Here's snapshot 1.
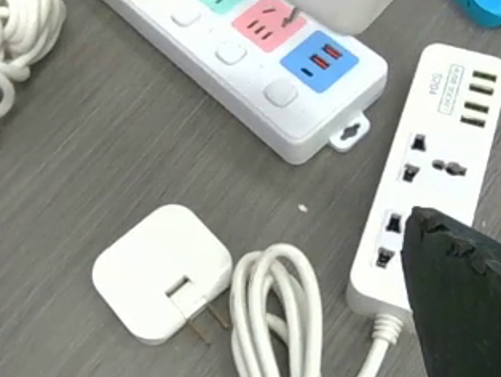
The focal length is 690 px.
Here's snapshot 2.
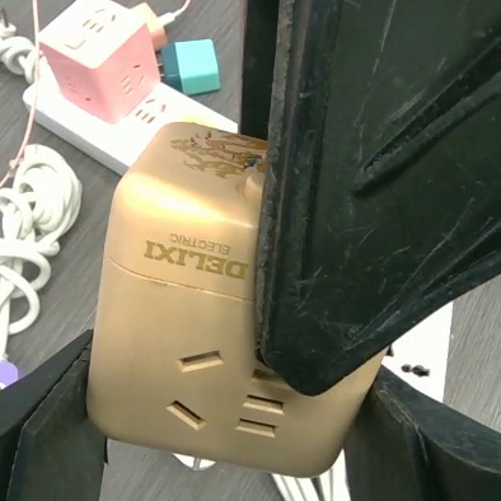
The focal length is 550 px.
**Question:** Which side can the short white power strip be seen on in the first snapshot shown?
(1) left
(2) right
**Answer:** (2) right

